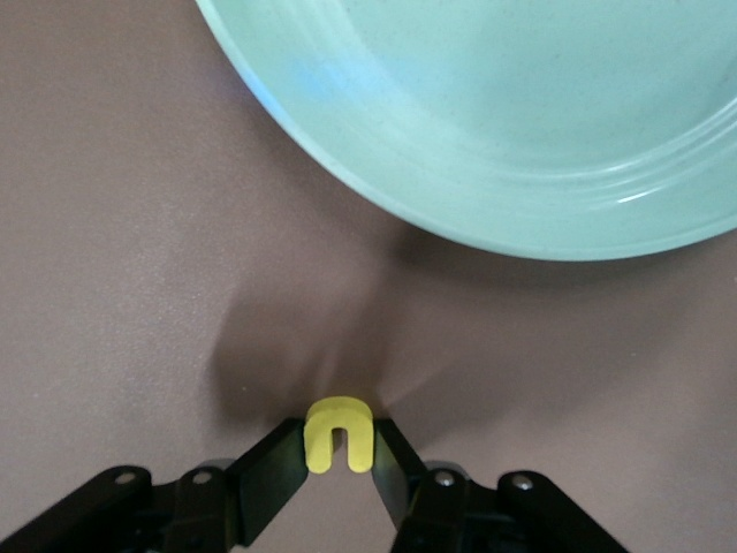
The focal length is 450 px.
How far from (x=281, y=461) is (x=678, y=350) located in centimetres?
13.4

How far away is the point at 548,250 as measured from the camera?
111mm

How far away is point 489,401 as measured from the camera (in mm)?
150

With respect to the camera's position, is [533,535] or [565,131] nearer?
[533,535]

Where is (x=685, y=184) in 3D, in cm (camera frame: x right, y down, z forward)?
(8.6, -2.5, 12.0)

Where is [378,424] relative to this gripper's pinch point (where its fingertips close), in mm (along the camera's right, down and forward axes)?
(13, -11, -16)

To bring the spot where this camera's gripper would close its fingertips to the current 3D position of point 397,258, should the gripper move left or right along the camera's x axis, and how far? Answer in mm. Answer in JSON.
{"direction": "right", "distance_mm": 19}

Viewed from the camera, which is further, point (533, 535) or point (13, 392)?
point (13, 392)

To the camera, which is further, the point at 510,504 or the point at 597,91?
the point at 597,91

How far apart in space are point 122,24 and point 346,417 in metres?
0.130

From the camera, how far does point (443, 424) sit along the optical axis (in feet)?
0.499

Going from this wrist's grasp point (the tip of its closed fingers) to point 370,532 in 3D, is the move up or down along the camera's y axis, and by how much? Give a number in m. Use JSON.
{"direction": "down", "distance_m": 0.034}

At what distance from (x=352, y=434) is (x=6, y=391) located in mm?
115

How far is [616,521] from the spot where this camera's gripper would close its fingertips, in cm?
10.7

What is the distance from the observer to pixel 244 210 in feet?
0.435

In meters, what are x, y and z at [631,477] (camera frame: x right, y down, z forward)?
(0.094, 0.072, 0.159)

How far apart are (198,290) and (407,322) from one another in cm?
6.6

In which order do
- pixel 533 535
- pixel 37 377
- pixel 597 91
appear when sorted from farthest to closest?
pixel 37 377
pixel 597 91
pixel 533 535

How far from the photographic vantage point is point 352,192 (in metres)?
0.132

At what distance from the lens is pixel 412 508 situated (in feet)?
0.314

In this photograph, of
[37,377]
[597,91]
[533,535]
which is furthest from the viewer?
[37,377]

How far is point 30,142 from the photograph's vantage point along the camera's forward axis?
0.415ft

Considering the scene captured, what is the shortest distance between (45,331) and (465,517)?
136 mm

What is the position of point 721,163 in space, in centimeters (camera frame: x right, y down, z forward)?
(9.5, -3.1, 12.0)

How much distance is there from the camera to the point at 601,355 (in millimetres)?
147

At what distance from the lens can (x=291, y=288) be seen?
0.455 ft

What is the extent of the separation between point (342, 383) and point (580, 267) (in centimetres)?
8.5
